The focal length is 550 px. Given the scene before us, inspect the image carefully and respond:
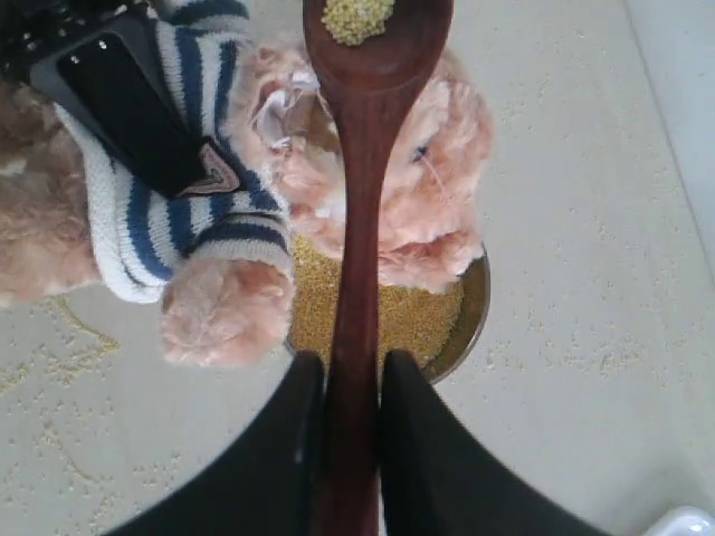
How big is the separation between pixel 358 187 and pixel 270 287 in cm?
8.4

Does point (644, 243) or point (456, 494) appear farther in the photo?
point (644, 243)

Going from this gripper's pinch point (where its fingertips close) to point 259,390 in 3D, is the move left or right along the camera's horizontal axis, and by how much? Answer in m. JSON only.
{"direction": "left", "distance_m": 0.060}

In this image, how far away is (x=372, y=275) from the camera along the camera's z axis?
0.364 feet

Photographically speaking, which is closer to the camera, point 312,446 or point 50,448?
point 312,446

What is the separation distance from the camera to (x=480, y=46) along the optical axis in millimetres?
437

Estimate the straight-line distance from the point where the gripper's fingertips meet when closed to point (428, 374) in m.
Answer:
0.210

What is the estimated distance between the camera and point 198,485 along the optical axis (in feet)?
0.225

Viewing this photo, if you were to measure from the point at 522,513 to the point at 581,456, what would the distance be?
0.373 m

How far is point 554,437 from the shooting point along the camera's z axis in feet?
1.274

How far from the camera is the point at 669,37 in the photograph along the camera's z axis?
0.440 meters

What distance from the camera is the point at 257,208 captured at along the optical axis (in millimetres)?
213

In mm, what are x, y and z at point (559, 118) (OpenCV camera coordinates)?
(162, -99, 442)

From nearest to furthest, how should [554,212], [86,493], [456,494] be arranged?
[456,494] → [86,493] → [554,212]

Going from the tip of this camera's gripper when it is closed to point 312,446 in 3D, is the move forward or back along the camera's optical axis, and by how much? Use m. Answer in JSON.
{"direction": "back", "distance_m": 0.032}

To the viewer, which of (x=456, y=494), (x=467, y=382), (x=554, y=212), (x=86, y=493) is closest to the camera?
(x=456, y=494)

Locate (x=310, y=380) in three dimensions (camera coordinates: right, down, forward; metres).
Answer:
(-0.008, 0.025, 0.100)

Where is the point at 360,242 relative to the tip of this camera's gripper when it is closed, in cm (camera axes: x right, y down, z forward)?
(0.1, -3.2, -0.7)

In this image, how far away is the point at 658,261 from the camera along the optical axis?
1.436 feet

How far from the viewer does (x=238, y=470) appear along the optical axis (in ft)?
0.237

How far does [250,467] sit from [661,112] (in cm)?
49.7

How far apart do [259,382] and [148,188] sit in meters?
0.179

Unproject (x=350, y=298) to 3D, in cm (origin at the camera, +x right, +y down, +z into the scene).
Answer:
(-0.1, 1.1, 10.9)

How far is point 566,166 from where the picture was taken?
1.429ft

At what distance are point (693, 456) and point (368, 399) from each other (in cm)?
41.4

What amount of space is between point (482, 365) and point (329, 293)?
0.431ft

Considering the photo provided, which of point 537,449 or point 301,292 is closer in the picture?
point 301,292
